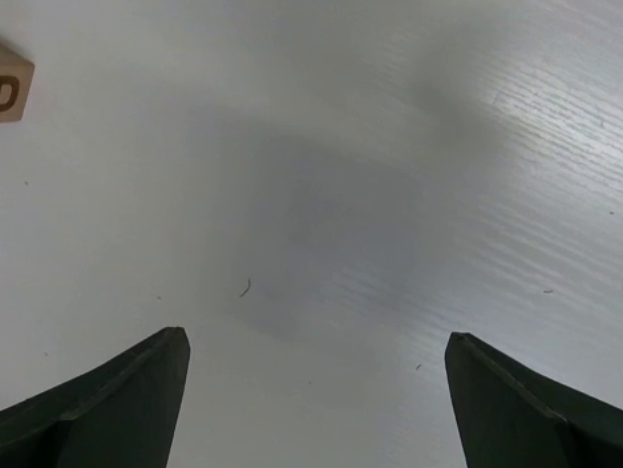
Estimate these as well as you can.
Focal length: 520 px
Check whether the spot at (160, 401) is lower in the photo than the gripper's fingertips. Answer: Yes.
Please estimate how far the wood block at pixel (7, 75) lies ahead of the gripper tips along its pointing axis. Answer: The wood block at pixel (7, 75) lies ahead of the gripper tips, along the gripper axis, by 5.4 in.
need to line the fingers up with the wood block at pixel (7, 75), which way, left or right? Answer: Relative to my fingers, the wood block at pixel (7, 75) is on my left.
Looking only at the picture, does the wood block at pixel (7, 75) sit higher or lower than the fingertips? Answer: The wood block at pixel (7, 75) is higher in the picture.
